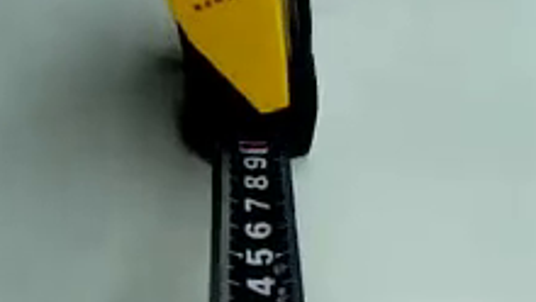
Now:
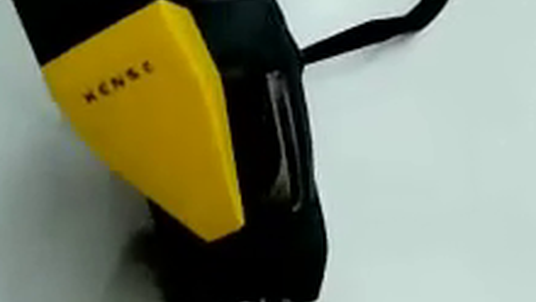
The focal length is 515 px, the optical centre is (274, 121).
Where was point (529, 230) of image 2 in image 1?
[487, 108]
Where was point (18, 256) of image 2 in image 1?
[65, 125]
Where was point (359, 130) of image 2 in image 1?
[349, 34]
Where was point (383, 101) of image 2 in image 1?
[368, 14]
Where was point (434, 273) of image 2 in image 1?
[412, 132]
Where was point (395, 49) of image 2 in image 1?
out of view
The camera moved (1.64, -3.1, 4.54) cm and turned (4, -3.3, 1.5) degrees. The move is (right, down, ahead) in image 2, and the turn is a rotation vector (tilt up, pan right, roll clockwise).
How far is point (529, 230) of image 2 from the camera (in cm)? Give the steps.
In image 1: (487, 108)
Lens distortion: too large to triangulate
Estimated depth ≈ 15.9 cm
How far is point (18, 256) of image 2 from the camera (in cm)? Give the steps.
In image 1: (65, 125)
Lens distortion: too large to triangulate
Estimated depth ≈ 16.9 cm
